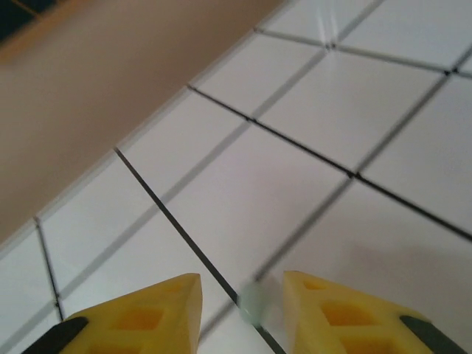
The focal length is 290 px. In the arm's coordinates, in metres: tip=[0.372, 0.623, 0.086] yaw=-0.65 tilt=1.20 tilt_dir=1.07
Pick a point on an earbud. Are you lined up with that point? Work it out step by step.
Earbud: pixel (254, 302)
Going straight down, the gripper lands at: (292, 333)
Offset right in the picture ≈ -0.018 m
Offset up in the picture ≈ 0.017 m
Picture right, in the arm's axes = (cos(yaw), sin(yaw)) = (cos(-0.65), sin(-0.65)) = (0.796, -0.605)
Picture up, in the arm's axes = (-sin(yaw), cos(yaw)) = (0.605, 0.796)
Move = offset right × picture right + offset up × picture up = -0.018 × (0.796, -0.605) + 0.017 × (0.605, 0.796) = (-0.004, 0.024) m
Target = tip + move = (0.372, 0.623) + (-0.004, 0.024) = (0.368, 0.647) m
Distance to move = √((-0.004)² + 0.024²) = 0.024 m
Lined up (within 0.02 m)? 0.024 ≥ 0.02, so no
